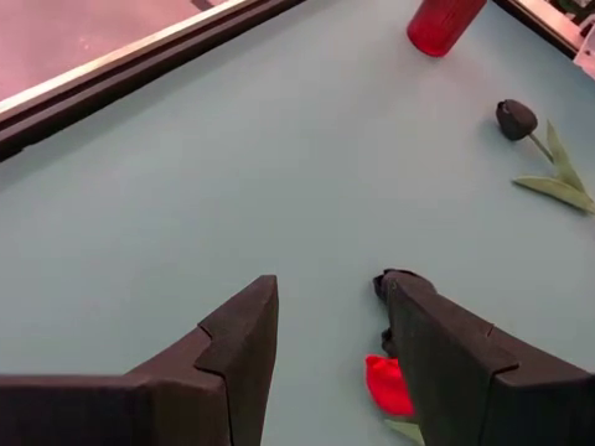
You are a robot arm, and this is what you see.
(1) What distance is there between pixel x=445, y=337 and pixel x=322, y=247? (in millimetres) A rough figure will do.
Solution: 238 millimeters
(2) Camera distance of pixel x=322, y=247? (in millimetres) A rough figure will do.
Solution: 310 millimeters
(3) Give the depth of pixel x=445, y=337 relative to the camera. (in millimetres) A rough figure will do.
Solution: 72 millimeters
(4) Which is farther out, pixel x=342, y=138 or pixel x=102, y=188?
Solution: pixel x=342, y=138
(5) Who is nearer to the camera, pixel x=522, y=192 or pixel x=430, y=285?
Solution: pixel x=430, y=285
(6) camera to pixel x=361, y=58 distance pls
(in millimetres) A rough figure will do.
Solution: 429 millimeters
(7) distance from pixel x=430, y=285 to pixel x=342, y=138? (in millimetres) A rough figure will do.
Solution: 155 millimeters
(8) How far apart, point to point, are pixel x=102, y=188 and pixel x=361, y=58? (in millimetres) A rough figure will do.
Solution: 294 millimeters
